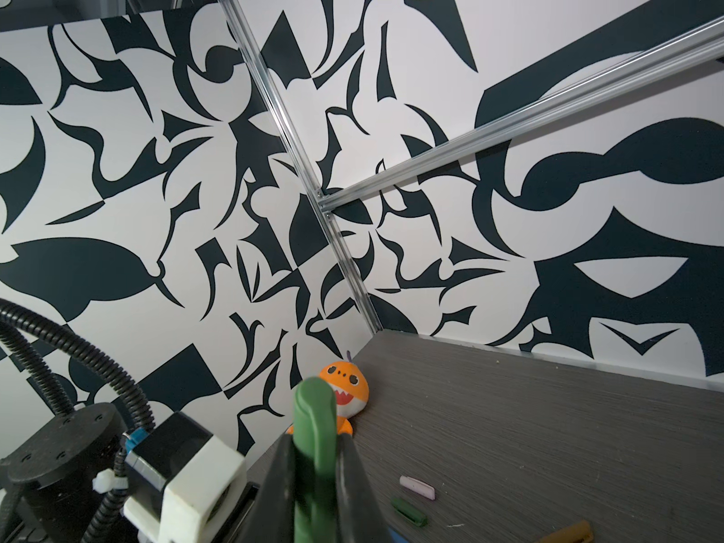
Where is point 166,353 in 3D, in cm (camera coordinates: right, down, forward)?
(-43.8, 17.2, 61.8)

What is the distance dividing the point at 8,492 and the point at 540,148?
66.0cm

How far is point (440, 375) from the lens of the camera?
69.7 cm

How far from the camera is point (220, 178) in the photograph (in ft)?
2.328

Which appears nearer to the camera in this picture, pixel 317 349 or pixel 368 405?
pixel 368 405

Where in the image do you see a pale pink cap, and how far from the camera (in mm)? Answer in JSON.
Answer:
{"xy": [416, 487], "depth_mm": 490}

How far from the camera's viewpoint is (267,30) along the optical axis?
71.3 centimetres

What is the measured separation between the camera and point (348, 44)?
0.608 m

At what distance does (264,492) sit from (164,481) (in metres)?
0.086

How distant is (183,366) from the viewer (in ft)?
2.101

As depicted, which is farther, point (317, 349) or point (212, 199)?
point (317, 349)

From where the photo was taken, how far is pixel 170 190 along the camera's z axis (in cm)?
63.4

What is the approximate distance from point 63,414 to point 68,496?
62 millimetres

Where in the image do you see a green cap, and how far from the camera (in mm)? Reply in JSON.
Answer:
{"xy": [315, 408], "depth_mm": 83}

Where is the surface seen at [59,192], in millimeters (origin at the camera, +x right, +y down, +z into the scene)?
(-585, -143, 503)

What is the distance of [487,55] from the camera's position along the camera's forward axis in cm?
48.7

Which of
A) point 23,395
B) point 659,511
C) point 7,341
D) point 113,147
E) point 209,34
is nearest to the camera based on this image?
point 7,341

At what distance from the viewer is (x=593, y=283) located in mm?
556

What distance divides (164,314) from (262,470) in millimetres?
392
